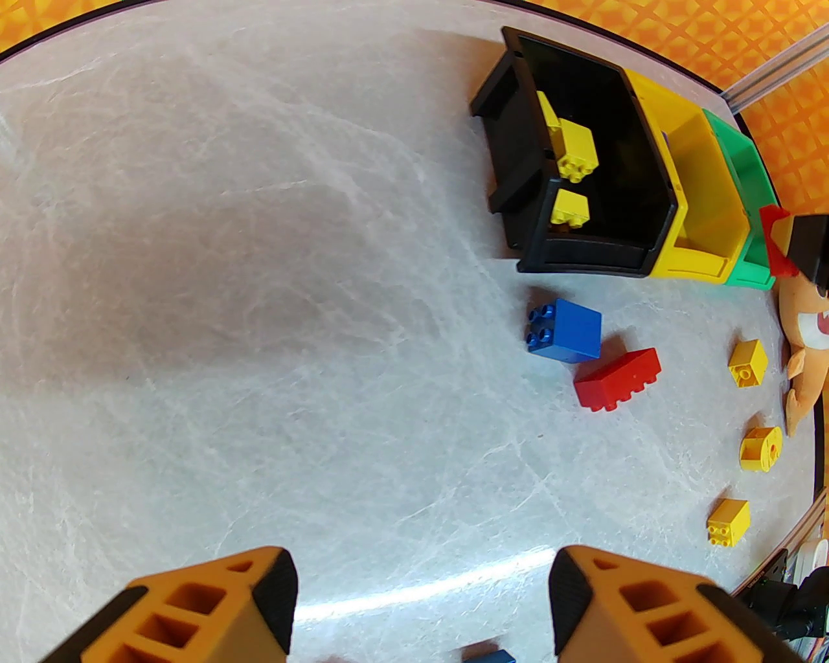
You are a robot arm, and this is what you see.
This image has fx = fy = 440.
Input: On which side of the blue square brick at pixel (567, 331), right or left as the camera sees it, should a brace go so it doesn't tip when the gripper pulls it sideways?
Output: left
Input: For the slowest grab of the blue square brick at pixel (567, 331), should the gripper parked at the right or left edge of the picture be used?
Output: left
